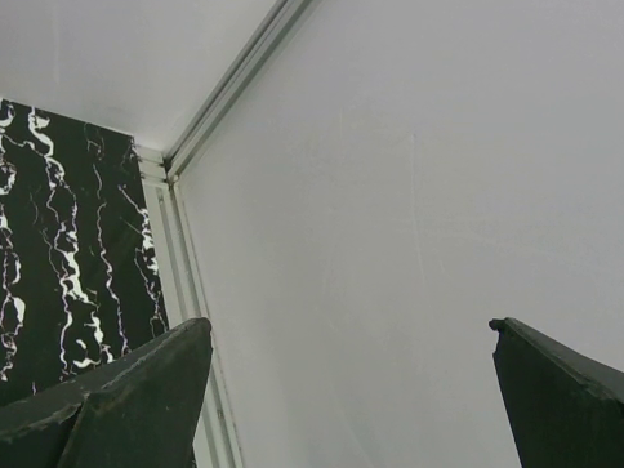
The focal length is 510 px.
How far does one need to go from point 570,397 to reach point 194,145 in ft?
2.33

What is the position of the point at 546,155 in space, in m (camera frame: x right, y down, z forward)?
(0.180, -0.061, 0.378)

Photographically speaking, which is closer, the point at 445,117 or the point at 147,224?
the point at 445,117

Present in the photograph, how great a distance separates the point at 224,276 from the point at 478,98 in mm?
389

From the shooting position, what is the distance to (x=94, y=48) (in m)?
0.61

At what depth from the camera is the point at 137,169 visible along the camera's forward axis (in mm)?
706

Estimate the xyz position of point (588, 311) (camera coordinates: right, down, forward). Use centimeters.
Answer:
(19.6, 5.5, 33.9)

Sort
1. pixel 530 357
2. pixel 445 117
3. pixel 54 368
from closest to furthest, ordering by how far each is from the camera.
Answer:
1. pixel 530 357
2. pixel 445 117
3. pixel 54 368

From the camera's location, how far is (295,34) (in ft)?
2.05

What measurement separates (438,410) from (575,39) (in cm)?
31.6

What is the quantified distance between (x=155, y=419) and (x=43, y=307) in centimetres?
46.8

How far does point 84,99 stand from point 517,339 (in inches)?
26.49

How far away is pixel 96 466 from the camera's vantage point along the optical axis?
0.279ft

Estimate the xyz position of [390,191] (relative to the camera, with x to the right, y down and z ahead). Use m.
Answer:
(0.076, -0.041, 0.487)

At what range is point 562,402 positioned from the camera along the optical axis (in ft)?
0.31

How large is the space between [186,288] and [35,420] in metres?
0.59

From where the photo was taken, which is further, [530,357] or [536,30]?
[536,30]

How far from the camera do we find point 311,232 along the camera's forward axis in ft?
1.84

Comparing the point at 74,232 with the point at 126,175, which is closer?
the point at 74,232

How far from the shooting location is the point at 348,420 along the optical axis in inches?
19.16

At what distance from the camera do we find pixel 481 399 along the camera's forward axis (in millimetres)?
389

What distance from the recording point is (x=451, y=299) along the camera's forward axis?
42.2cm

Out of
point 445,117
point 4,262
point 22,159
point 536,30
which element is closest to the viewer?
point 536,30
